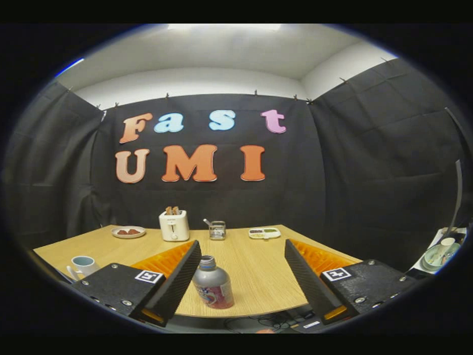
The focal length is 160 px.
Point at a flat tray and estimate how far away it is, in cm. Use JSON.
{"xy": [264, 233], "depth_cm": 101.0}
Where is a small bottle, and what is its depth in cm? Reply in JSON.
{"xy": [213, 285], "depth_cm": 26.1}
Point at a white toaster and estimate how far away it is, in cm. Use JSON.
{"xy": [174, 225], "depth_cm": 80.9}
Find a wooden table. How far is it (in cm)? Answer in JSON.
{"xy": [257, 280], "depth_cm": 45.6}
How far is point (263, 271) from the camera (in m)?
0.53
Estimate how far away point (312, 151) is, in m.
1.25
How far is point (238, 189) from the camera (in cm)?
115.7
